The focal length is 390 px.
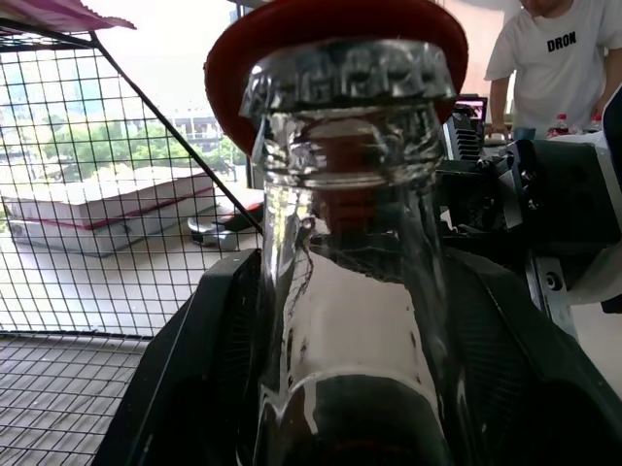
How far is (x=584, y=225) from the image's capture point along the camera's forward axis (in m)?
0.118

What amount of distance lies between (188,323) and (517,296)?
5.7 centimetres

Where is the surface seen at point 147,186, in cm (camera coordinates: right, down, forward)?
(-21.0, -6.0, 48.8)

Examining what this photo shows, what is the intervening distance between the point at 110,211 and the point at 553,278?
1.442ft

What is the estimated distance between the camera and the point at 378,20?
0.063 metres

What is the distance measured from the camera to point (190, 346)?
62mm

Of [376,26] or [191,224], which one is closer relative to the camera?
[376,26]

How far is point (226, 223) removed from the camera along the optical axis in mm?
484

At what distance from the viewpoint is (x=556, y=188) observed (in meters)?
0.121

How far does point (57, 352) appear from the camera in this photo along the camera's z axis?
0.267 metres

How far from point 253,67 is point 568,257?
0.384 feet

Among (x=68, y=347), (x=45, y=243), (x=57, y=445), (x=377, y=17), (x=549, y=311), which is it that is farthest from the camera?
(x=45, y=243)

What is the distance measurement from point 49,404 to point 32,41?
0.674 feet

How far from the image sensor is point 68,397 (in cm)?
22.5

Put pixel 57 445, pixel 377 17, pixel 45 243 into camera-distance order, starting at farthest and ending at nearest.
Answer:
pixel 45 243, pixel 57 445, pixel 377 17

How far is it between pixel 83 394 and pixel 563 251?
0.258 metres

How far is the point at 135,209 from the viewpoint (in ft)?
1.532

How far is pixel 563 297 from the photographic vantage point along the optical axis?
4.72 inches

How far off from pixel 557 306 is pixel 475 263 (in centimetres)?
5.8

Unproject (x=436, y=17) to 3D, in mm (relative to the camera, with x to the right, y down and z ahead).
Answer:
(21, -36, 63)

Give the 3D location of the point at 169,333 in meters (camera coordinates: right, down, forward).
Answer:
(-0.024, 0.017, 0.064)

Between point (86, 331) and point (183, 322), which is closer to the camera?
point (183, 322)
